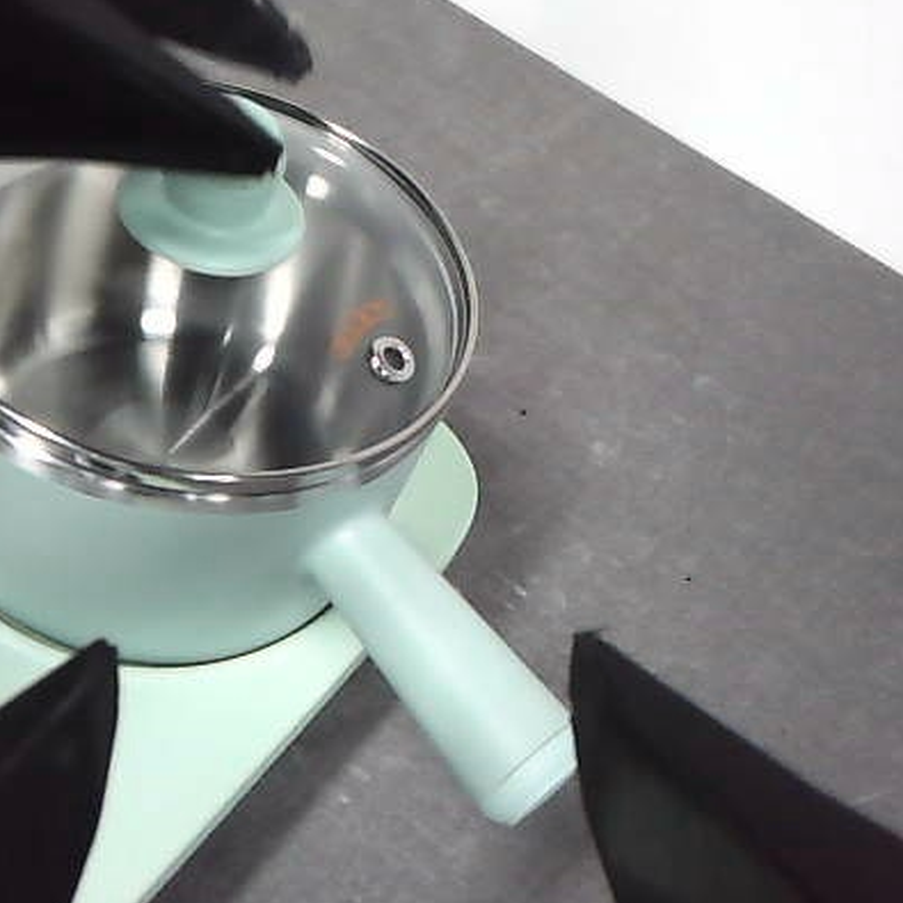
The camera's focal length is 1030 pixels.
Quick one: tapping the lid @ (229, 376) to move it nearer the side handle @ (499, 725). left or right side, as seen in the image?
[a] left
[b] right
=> a
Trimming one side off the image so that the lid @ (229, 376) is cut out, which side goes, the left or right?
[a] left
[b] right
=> a
